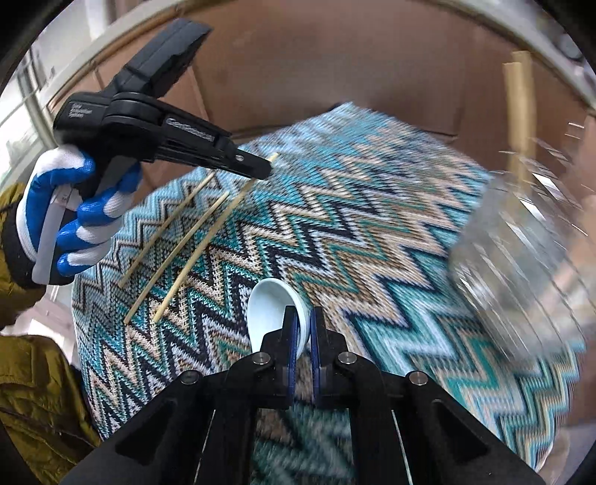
[INFO] distance the white spoon near [273, 306] to the surface at [427, 152]: 31 cm
[INFO] more distant: the white spoon near [273, 306] or the surface at [358, 390]: the white spoon near [273, 306]
[INFO] camera range gap the surface at [427, 152] over the surface at [266, 422]: 15 cm
[INFO] camera depth of the surface at [409, 244]: 20 cm
